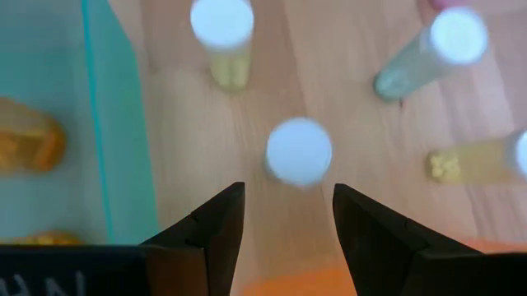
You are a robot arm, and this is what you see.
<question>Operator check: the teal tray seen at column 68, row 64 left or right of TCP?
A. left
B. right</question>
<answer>A.</answer>
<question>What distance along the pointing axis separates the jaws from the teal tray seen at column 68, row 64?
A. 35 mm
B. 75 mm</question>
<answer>B.</answer>
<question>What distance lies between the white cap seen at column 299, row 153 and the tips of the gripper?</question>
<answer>20 mm</answer>
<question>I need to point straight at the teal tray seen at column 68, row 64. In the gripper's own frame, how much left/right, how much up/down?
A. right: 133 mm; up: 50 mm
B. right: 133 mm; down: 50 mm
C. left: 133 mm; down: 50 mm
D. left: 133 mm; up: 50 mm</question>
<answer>D.</answer>
